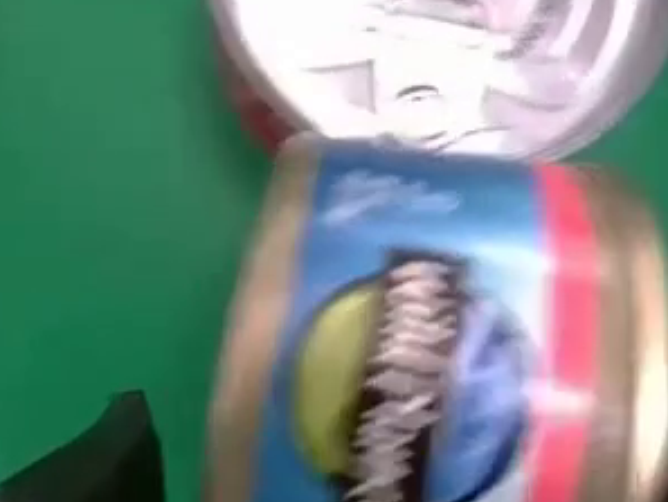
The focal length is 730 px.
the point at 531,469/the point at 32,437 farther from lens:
point at 32,437
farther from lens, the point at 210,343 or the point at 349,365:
point at 210,343
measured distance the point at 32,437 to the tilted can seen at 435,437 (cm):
10.1
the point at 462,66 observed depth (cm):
13.3
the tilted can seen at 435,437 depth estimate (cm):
7.0
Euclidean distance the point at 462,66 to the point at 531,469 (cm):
8.2
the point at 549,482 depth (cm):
7.1
